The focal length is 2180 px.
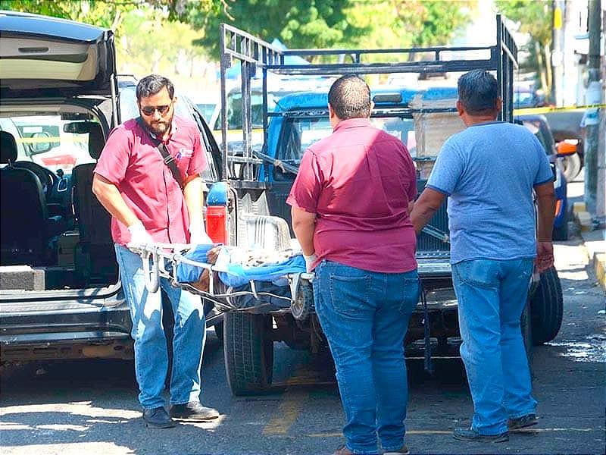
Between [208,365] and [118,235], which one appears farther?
[208,365]

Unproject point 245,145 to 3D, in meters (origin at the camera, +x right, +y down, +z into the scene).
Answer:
(-0.39, -0.56, 14.80)

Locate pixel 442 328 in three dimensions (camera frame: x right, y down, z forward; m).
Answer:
(0.83, 0.60, 12.98)

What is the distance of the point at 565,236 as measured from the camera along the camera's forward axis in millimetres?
31156

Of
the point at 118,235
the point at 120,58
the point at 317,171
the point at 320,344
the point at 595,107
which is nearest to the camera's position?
the point at 317,171

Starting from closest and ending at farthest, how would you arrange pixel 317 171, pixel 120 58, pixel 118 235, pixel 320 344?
1. pixel 317 171
2. pixel 118 235
3. pixel 320 344
4. pixel 120 58

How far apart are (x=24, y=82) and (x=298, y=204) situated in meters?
4.18

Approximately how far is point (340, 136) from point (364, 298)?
742 mm

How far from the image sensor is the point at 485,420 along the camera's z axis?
1080 centimetres

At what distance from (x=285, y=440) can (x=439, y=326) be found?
5.95 feet

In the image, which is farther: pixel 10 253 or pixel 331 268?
pixel 10 253

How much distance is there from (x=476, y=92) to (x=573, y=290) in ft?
38.5

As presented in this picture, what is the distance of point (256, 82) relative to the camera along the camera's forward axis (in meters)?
30.2

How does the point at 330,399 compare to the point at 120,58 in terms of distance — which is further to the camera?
the point at 120,58

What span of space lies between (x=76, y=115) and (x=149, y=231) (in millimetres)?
2753

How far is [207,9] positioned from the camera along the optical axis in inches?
1102

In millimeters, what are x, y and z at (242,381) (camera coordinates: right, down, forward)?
(-369, 940, 13328)

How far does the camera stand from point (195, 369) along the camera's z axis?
1240 centimetres

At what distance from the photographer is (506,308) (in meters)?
11.0

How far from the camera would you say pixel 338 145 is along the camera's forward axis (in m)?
9.76

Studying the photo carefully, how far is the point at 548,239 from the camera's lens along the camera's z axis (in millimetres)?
11258

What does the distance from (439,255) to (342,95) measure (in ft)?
13.6

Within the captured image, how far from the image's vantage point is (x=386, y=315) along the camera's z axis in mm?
10031
